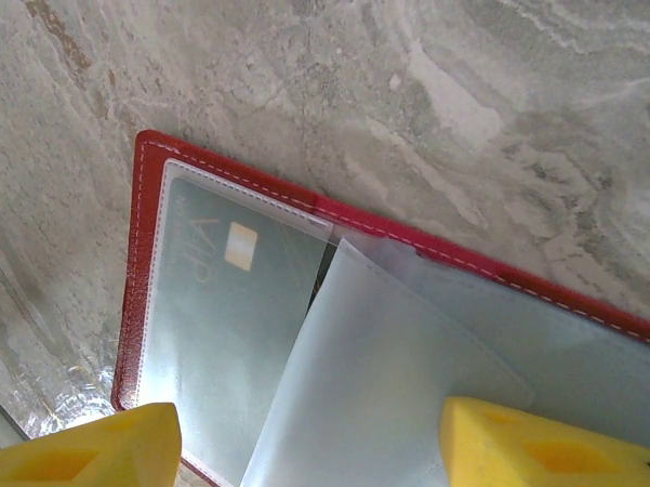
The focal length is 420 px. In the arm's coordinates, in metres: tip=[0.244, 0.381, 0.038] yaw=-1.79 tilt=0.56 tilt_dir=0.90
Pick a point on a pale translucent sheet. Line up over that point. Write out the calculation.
Pale translucent sheet: pixel (403, 332)
Spot straight below the gripper: (343, 385)
Error right in the picture ≈ 0.016 m
Error up in the picture ≈ 0.017 m
Picture right, in the arm's axes = (cos(yaw), sin(yaw)) = (cos(-1.79), sin(-1.79)) = (-0.217, -0.976)
Picture up, in the arm's axes = (-sin(yaw), cos(yaw)) = (0.976, -0.217)
Move = error right × picture right + error up × picture up = 0.016 × (-0.217, -0.976) + 0.017 × (0.976, -0.217) = (0.013, -0.019) m
New position = tip + move = (0.244, 0.381) + (0.013, -0.019) = (0.257, 0.362) m
Distance to move = √(0.013² + (-0.019)²) = 0.023 m
Lined up already (within 0.02 m)? 0.023 ≥ 0.02, so no
